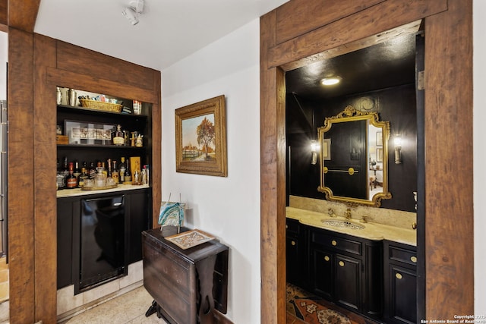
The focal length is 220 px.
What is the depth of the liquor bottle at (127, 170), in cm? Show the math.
Edge pixels: (127, 159), (127, 182)
True size ≈ 29.6 cm
Apparent size = 182 − 159 = 23 px
Distance = focal length × true size ÷ apparent size = 220 × 29.6 ÷ 23 = 283.1 cm
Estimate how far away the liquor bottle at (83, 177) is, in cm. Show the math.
Edge pixels: (82, 167), (82, 187)
True size ≈ 23.2 cm
Apparent size = 187 − 167 = 20 px
Distance = focal length × true size ÷ apparent size = 220 × 23.2 ÷ 20 = 255.2 cm
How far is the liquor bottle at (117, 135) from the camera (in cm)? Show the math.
Edge pixels: (118, 124), (118, 145)
True size ≈ 25.8 cm
Apparent size = 145 − 124 = 21 px
Distance = focal length × true size ÷ apparent size = 220 × 25.8 ÷ 21 = 270.3 cm
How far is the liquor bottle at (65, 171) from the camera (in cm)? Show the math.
Edge pixels: (66, 156), (64, 186)
True size ≈ 34.1 cm
Apparent size = √((66 − 64)² + (186 − 156)²) = 30 px
Distance = focal length × true size ÷ apparent size = 220 × 34.1 ÷ 30 = 250.1 cm
